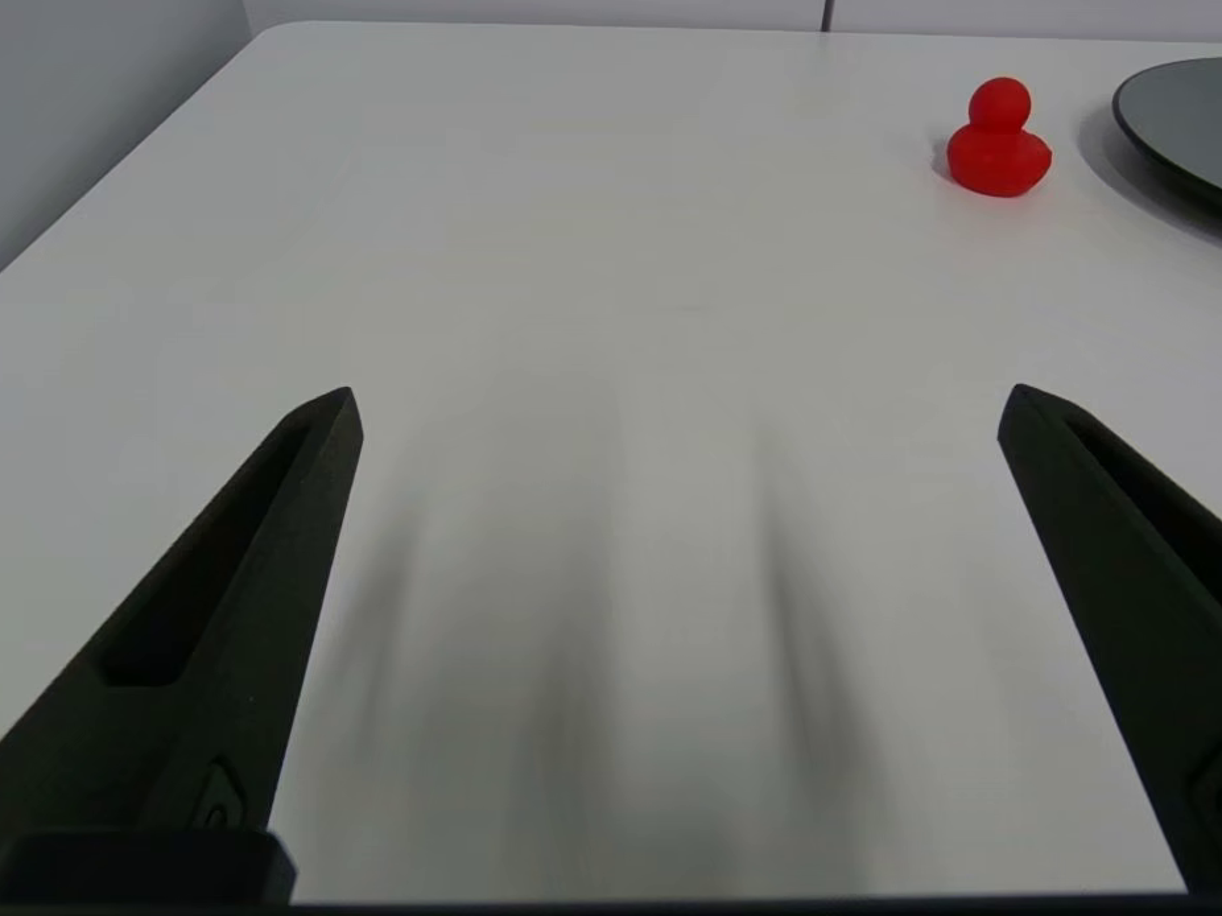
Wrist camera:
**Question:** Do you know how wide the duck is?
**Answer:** 4.2cm

